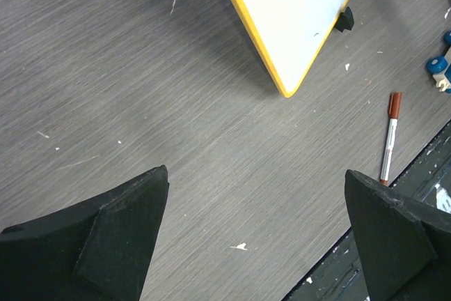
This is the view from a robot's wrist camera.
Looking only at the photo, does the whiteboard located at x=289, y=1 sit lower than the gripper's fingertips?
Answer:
no
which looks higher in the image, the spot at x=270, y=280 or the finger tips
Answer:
the finger tips
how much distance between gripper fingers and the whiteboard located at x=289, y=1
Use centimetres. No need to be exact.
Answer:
18 cm
